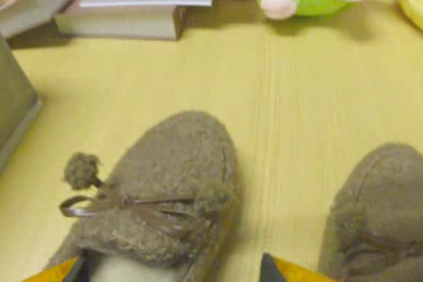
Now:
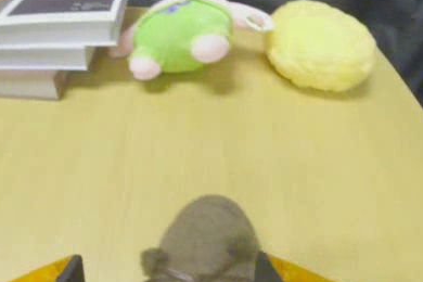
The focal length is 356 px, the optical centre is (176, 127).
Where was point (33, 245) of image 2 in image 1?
hidden
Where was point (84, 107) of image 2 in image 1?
[206, 49]
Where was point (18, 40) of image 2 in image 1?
out of view
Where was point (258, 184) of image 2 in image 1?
[417, 141]
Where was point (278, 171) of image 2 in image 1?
out of view
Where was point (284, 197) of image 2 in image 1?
out of view
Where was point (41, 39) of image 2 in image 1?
out of view
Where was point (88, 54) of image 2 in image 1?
out of view
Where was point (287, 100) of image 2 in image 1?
out of view
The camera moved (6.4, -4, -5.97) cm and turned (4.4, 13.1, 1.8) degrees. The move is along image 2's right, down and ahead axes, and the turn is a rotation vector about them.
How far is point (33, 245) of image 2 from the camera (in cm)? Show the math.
In image 1: hidden, so can't triangulate
Depth by eye ≈ 30.7 cm
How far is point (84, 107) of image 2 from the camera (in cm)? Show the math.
In image 1: (206, 49)
Lens distortion: too large to triangulate
Depth by eye ≈ 45.7 cm
